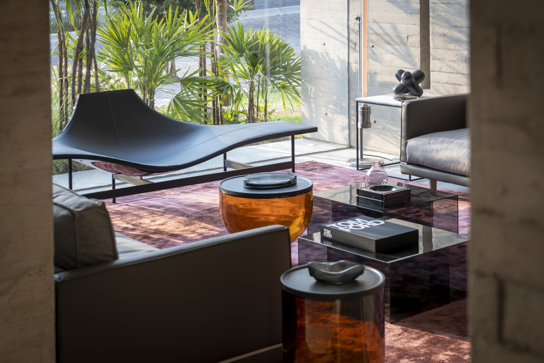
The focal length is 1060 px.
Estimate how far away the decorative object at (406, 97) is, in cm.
794.9
